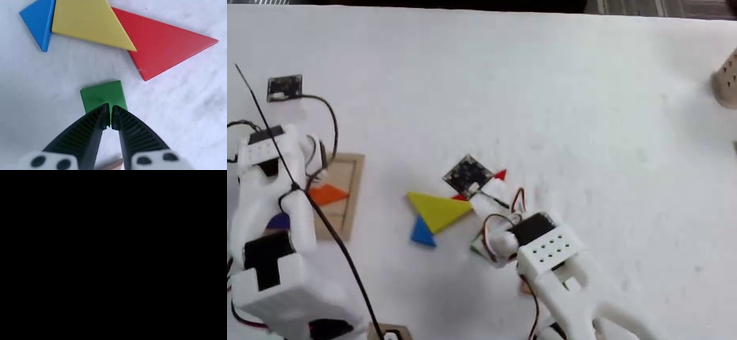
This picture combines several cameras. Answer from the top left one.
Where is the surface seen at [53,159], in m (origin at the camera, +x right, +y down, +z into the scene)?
(-0.028, 0.033, 0.071)

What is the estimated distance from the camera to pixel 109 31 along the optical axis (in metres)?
0.123

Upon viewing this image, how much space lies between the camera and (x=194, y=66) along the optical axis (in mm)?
140

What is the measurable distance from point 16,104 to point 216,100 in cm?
17.6

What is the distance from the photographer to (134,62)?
0.133 metres

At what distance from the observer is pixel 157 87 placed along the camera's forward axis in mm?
141

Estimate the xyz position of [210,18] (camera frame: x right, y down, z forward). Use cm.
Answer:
(7.9, -5.7, 13.5)

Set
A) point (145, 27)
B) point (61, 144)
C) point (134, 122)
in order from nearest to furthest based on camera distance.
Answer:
point (61, 144), point (134, 122), point (145, 27)

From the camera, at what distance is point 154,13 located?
0.434 feet

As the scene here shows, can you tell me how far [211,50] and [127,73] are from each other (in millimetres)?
75

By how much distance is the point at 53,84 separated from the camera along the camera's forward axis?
0.447 ft

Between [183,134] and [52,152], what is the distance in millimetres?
117

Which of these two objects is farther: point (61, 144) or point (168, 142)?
point (168, 142)

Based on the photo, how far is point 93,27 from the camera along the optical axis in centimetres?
12.2

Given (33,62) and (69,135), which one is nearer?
(69,135)

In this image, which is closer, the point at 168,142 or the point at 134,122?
the point at 134,122

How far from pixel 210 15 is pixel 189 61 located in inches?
1.66

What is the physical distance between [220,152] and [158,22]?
0.134 meters

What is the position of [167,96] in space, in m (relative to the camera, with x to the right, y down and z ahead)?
(0.045, 0.010, 0.142)

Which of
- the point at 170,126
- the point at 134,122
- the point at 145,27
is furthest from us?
the point at 170,126

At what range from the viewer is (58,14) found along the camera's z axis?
121mm

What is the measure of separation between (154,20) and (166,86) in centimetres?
5.7

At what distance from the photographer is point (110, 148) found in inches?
5.79
